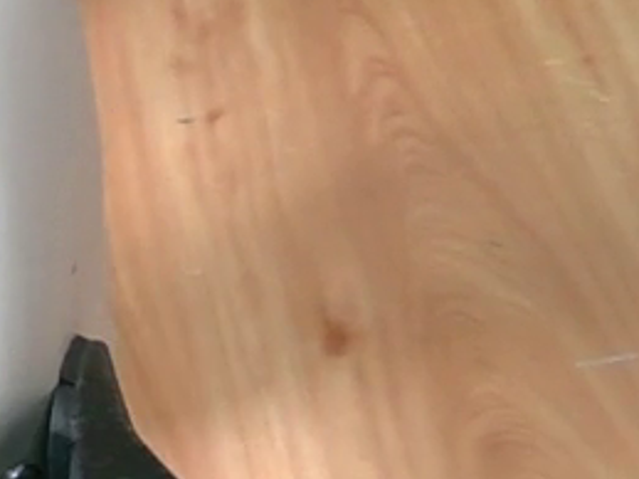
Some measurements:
- depth at the spot at <440, 196>: 0.48 m
- depth at the spot at <465, 186>: 0.48 m
- depth at the spot at <144, 379>: 0.49 m
- depth at the spot at <220, 201>: 0.51 m
- depth at the spot at <193, 376>: 0.48 m
